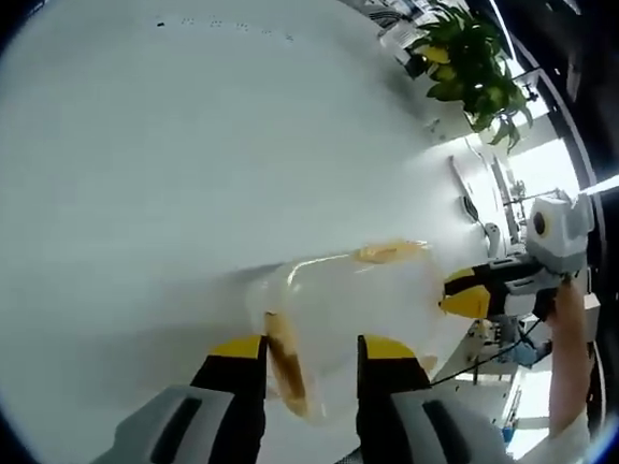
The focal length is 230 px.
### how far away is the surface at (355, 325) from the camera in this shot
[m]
approximately 0.220 m

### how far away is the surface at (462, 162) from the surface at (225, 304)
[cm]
approximately 79.7 cm

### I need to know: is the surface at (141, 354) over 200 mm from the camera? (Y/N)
N

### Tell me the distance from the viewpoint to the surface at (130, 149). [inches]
approximately 5.4 in

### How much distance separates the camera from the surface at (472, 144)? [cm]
approximately 85.9 cm

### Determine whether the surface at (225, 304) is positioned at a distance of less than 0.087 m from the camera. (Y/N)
N

